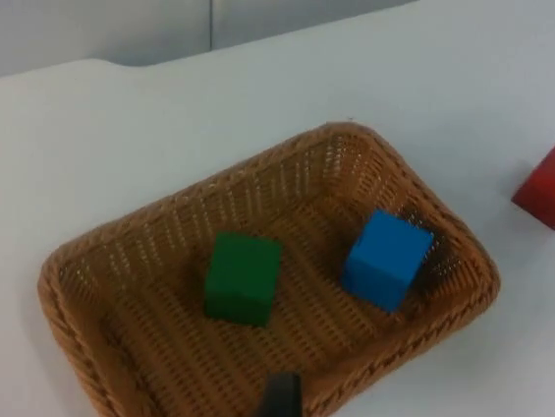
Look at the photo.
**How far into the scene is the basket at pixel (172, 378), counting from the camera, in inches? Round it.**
about 17 in

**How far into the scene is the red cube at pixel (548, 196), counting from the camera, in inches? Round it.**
about 21 in

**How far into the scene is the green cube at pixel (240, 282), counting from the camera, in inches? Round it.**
about 16 in

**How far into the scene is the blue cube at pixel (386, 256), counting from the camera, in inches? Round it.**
about 17 in

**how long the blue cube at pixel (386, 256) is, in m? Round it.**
about 0.07 m

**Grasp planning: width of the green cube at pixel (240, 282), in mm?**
about 47 mm

